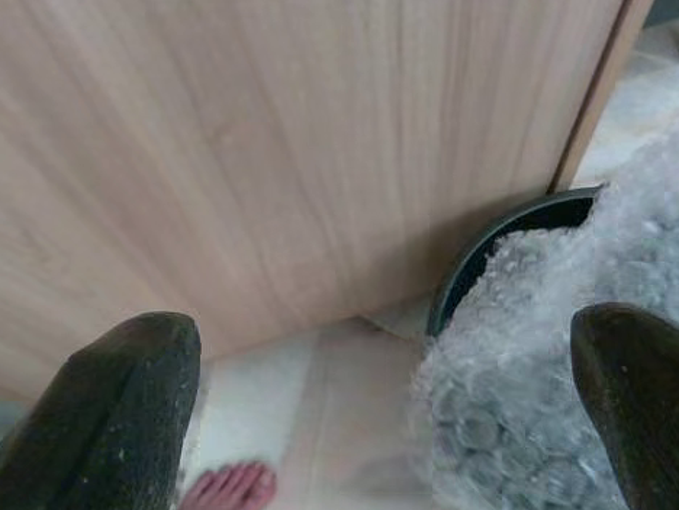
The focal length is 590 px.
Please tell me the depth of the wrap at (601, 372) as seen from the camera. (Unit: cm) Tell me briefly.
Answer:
Along the camera's viewing axis, the wrap at (601, 372) is 8.9 cm out.
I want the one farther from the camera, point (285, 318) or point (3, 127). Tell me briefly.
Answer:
From the camera's viewpoint, the farther of point (285, 318) and point (3, 127) is point (285, 318).
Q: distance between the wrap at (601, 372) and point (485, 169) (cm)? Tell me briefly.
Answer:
Measured point to point, the wrap at (601, 372) and point (485, 169) are 38.0 cm apart.
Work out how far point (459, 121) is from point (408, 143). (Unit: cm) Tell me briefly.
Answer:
Point (408, 143) lies at a distance from point (459, 121) of about 3.6 cm.
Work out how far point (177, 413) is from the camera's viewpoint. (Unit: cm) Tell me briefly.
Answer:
The estimated depth of point (177, 413) from the camera is 9.0 cm.
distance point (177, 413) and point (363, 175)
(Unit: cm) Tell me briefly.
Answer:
Going straight from point (177, 413) to point (363, 175) covers 33.4 cm.
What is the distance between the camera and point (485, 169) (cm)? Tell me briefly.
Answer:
Along the camera's viewing axis, point (485, 169) is 45.3 cm out.
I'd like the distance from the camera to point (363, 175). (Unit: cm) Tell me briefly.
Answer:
In this image, the depth of point (363, 175) is roughly 41.2 cm.
